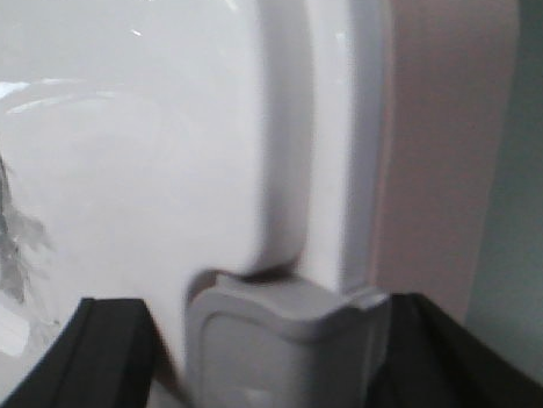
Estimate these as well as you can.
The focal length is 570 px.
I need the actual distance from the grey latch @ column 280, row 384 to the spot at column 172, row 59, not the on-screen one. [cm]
5.5 cm

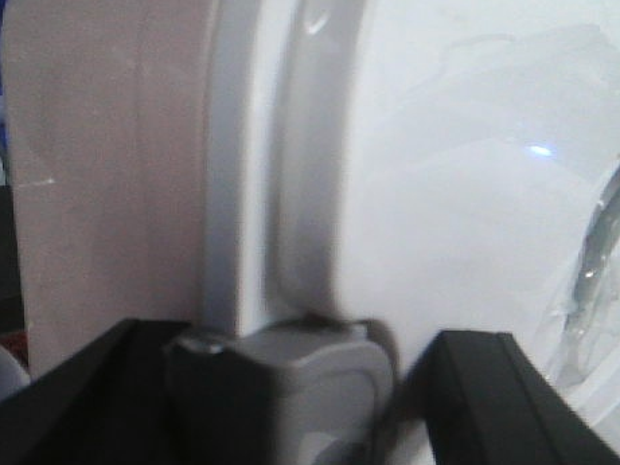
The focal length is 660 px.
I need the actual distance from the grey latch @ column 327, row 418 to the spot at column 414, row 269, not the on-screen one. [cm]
2.8 cm

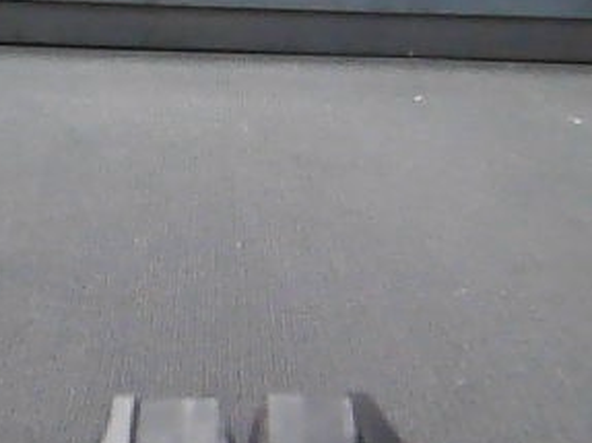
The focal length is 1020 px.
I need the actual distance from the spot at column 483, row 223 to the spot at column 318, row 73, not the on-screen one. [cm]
33.5 cm

